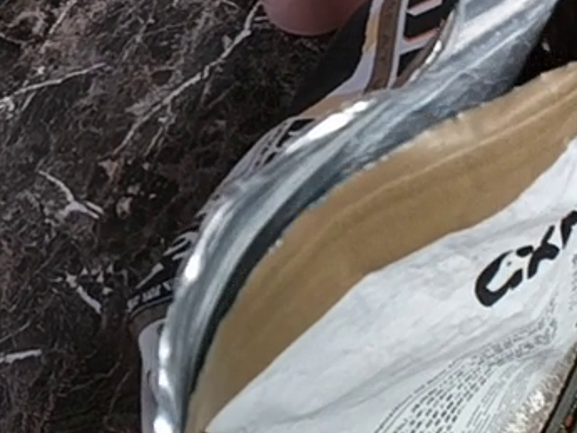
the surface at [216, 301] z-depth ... 80 mm
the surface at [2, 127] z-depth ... 442 mm
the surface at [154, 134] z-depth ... 425 mm
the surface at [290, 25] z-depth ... 434 mm
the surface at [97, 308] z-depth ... 385 mm
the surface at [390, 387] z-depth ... 128 mm
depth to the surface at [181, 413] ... 76 mm
